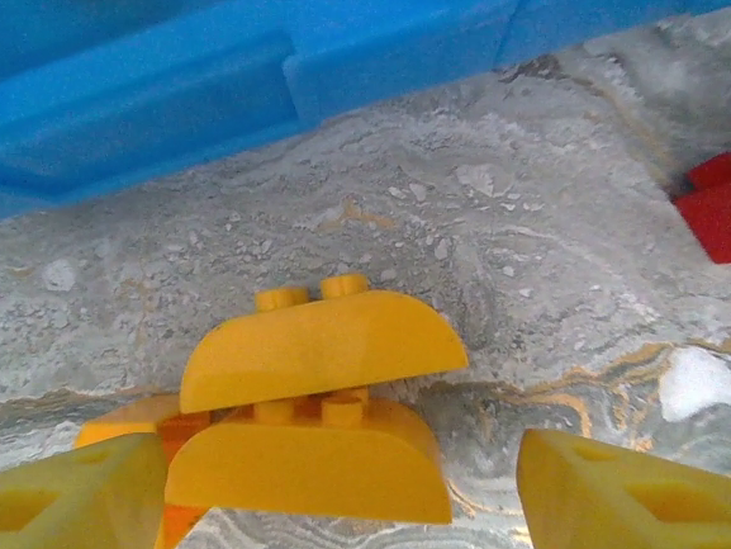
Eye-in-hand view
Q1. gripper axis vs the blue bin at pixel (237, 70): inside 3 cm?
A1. no

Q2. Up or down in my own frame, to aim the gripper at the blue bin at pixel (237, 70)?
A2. up

